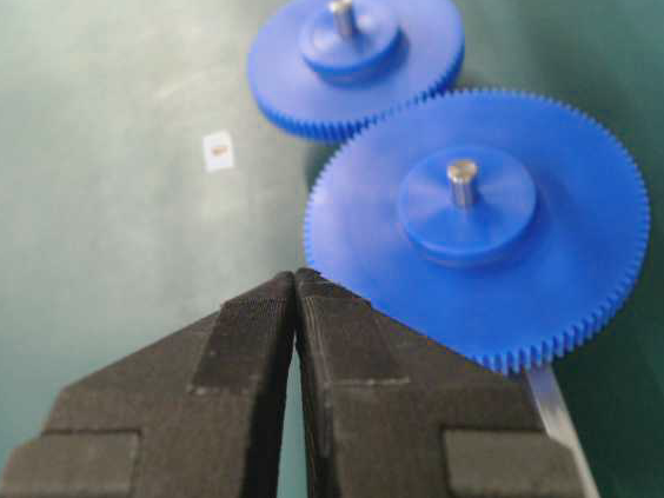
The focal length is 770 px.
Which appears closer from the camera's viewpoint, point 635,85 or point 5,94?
point 635,85

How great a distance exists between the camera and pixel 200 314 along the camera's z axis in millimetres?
402

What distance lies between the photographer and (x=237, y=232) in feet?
1.405

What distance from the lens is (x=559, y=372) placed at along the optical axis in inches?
13.48

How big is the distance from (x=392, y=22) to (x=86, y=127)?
0.730 ft

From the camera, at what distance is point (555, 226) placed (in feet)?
1.070

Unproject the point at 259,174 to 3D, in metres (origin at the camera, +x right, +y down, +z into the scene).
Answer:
(-0.043, -0.044, 0.449)

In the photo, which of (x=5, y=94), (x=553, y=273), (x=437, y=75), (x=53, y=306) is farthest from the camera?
(x=5, y=94)

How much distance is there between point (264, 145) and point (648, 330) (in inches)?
9.38

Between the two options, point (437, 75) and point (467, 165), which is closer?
point (467, 165)

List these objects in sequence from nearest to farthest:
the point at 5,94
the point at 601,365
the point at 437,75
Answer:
1. the point at 601,365
2. the point at 437,75
3. the point at 5,94

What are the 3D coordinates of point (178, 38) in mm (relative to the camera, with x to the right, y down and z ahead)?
(-108, -148, 539)

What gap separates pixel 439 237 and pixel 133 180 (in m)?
0.225

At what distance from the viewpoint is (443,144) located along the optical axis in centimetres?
36.3

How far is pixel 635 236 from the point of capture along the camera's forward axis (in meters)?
0.315

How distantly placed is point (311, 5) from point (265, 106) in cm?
7.8

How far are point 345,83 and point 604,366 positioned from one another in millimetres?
189

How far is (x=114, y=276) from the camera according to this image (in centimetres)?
42.9

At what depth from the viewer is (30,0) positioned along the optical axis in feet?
1.992

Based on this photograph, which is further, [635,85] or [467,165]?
[635,85]

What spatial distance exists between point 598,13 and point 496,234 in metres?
0.219

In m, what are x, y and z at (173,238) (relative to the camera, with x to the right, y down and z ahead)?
(-0.091, -0.006, 0.435)

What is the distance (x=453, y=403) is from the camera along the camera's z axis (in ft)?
0.277
